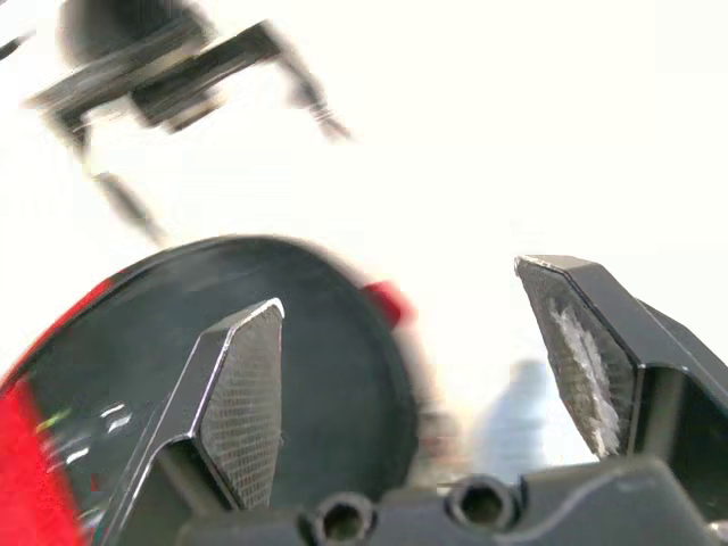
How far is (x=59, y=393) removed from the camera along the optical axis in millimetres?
203

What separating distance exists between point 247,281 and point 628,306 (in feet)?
0.604

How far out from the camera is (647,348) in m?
0.061

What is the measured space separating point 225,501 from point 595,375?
6.0 centimetres

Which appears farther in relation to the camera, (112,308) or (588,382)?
(112,308)

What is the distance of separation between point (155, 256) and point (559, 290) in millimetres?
202

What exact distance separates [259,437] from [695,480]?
0.066m

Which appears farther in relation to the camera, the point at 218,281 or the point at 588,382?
the point at 218,281

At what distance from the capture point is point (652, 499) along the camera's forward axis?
44 mm

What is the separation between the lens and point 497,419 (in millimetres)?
213

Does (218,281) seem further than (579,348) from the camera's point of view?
Yes

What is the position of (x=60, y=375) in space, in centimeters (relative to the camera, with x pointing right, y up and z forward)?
(-13.7, -4.8, 20.5)

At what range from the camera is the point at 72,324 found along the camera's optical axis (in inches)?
8.43

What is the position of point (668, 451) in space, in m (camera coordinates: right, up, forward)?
(0.043, -0.025, 0.061)

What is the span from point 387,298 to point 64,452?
16.0 cm

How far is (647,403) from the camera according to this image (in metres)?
0.061

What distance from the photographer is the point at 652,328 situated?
0.064 m

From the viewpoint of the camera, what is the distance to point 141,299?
0.719ft

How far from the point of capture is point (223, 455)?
0.218 feet

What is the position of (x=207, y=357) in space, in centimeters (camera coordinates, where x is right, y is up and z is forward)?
(-2.5, -1.4, 7.4)
